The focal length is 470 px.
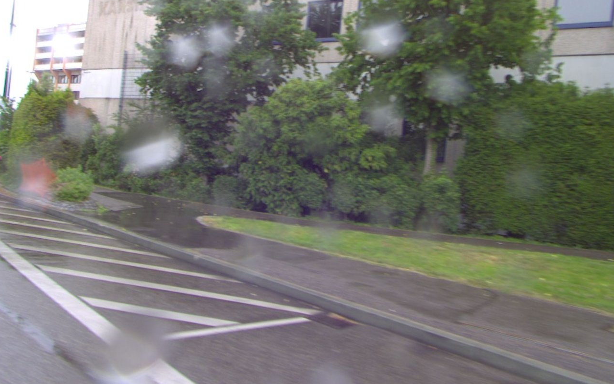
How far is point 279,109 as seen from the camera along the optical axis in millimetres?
15417

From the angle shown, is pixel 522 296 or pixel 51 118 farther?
pixel 51 118

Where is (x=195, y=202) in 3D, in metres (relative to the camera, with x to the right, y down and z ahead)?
(-4.23, 0.40, 17.62)

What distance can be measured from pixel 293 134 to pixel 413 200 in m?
4.23

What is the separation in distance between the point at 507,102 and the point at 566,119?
1.58m

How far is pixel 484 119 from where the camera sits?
13.7 metres

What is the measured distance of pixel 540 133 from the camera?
13.0m

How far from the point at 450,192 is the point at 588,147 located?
3432 millimetres

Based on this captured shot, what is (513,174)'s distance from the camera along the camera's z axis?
13201 mm

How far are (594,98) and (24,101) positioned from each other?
54.1 ft

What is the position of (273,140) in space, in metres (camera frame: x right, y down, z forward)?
(-1.18, -1.67, 16.06)

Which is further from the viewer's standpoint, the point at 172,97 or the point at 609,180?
the point at 172,97

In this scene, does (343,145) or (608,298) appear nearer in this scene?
(608,298)

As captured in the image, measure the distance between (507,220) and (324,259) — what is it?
6392mm

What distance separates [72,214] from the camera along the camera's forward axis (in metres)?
11.0

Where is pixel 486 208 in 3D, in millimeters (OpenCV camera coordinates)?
(4902, 434, 13548)

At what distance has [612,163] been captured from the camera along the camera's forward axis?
12.3 m

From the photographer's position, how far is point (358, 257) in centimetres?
979

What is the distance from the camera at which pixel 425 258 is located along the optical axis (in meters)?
9.92

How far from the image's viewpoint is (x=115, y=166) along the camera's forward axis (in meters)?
21.8

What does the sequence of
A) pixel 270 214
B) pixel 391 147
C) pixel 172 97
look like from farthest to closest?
pixel 172 97, pixel 270 214, pixel 391 147

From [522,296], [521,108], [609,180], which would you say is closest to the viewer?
[522,296]

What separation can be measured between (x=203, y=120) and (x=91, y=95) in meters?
13.0
